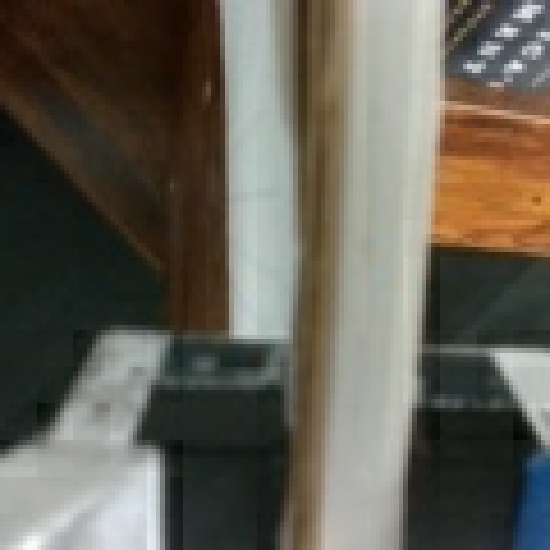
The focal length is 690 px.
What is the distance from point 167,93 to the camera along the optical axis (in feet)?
1.32

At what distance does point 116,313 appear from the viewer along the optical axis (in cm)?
63.7

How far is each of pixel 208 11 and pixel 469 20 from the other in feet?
0.56

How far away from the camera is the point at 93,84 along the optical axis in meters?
0.39

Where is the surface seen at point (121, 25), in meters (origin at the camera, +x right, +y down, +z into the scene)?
(-0.101, -0.156, 0.405)

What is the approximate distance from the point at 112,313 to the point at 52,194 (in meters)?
0.12

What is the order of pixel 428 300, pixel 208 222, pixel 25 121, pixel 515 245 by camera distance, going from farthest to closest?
pixel 428 300 → pixel 515 245 → pixel 25 121 → pixel 208 222

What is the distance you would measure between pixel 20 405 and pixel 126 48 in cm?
36.2

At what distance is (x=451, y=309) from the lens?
0.61 m

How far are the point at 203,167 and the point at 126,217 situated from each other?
12.2cm

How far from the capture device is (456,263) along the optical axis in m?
0.60

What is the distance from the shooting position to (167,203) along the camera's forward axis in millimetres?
379

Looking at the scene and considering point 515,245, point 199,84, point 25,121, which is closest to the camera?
point 199,84

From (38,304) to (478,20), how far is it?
441mm

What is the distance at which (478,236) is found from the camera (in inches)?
16.63

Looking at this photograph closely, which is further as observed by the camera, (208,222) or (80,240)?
(80,240)

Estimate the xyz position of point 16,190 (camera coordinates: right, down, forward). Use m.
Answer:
(-0.248, -0.094, 0.618)

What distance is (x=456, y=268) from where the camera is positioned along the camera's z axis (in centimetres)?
60.1

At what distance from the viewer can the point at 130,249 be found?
63.8 cm

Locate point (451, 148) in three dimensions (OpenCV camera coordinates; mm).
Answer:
(68, -65, 306)

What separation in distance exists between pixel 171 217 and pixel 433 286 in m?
0.31

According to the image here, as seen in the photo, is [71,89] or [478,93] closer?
[478,93]

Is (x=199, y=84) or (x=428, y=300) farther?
(x=428, y=300)
